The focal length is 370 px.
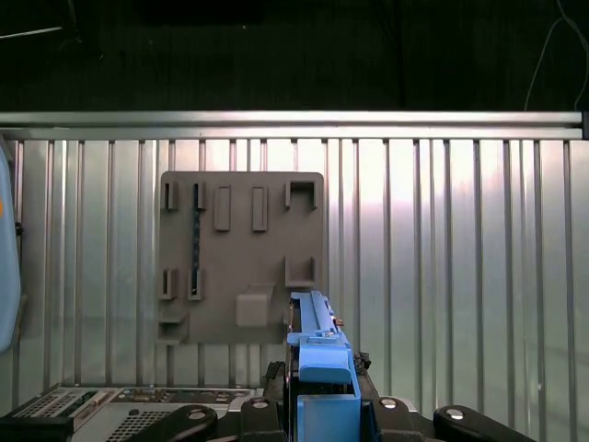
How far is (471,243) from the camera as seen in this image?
18.47 inches

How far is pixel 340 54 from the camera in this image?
128.2 cm

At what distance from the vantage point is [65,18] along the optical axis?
46.77 inches

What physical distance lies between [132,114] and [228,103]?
2.793 feet

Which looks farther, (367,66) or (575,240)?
(367,66)

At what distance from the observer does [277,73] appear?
127.8 cm

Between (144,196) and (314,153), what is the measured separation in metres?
0.225

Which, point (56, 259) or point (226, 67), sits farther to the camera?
point (226, 67)

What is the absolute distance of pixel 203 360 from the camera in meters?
0.461

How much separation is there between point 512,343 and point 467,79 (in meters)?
1.122

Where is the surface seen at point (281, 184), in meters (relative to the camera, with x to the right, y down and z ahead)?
(-0.015, -0.052, 0.459)

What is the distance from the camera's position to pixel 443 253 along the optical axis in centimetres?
46.8

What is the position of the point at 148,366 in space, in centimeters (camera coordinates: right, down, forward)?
(-18.3, 17.7, 46.0)

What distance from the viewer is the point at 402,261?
468mm

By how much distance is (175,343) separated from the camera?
421mm

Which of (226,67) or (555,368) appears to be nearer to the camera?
(555,368)

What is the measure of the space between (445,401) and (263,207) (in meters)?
0.340

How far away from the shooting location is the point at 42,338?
1.507 feet

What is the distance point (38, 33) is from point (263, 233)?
1240mm

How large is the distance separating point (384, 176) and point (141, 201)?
0.314 m

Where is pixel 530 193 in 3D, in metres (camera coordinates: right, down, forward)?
(0.310, -0.042, 0.472)
